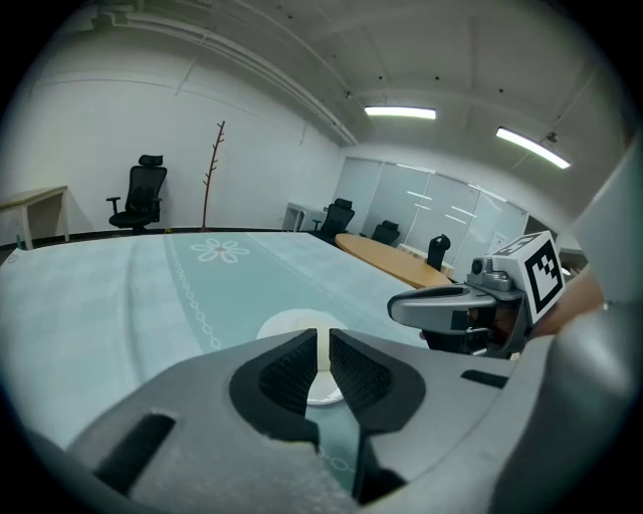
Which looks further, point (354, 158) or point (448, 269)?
point (354, 158)

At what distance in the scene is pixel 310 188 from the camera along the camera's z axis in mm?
3600

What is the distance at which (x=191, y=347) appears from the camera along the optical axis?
13.1 cm

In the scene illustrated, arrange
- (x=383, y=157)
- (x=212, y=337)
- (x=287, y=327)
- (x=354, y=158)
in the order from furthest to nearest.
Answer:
(x=354, y=158)
(x=383, y=157)
(x=287, y=327)
(x=212, y=337)

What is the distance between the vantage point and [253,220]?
2.919 meters

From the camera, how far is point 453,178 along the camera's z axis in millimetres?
2307

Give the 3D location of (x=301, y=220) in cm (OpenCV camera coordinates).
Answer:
(-43.4, -81.0, 337.4)

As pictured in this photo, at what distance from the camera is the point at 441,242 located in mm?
1565

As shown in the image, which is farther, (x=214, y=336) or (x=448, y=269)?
(x=448, y=269)

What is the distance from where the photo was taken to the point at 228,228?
258.6cm

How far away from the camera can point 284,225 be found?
3.539 metres

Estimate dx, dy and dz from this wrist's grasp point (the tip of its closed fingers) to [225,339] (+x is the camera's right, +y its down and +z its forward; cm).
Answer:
(-13.1, 5.5, 5.3)

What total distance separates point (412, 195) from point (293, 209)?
8.802 ft

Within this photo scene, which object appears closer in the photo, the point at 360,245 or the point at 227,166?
the point at 360,245

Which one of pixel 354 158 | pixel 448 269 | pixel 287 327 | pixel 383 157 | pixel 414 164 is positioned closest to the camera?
pixel 287 327

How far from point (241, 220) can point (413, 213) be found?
138.15 inches

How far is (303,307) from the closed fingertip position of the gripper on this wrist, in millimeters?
176

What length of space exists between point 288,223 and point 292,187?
0.853 metres

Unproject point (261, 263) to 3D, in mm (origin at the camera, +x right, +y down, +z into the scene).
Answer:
(-155, 20, 381)

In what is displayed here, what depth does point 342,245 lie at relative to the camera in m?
0.963

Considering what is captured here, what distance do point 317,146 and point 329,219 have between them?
78.53 inches

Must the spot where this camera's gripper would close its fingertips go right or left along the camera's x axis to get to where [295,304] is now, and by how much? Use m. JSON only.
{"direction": "left", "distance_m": 0.056}

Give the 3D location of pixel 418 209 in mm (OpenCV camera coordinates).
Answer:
(2049, -985, 2807)

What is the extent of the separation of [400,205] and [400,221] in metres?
0.361

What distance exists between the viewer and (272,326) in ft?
0.694

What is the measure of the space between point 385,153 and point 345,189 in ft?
4.483

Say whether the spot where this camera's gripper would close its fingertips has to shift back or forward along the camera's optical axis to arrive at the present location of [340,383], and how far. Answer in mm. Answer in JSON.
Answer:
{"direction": "back", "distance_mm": 21}
